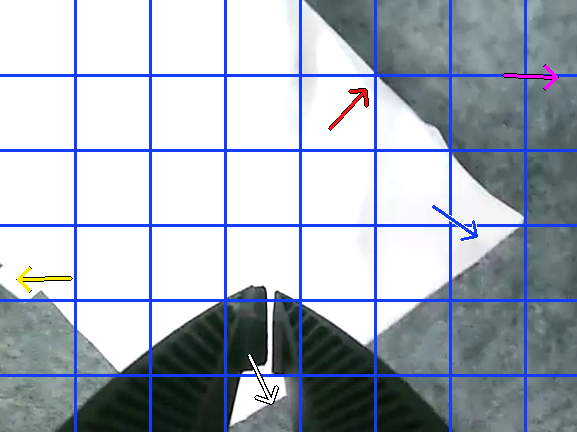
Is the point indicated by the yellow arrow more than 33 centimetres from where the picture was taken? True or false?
False.
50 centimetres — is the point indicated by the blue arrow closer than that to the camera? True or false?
True.
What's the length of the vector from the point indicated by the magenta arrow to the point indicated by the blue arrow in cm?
Approximately 6 centimetres.
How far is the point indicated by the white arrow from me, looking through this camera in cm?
Approximately 23 centimetres.
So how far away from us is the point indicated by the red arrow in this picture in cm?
Approximately 18 centimetres.
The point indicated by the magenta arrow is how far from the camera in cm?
Approximately 18 centimetres.
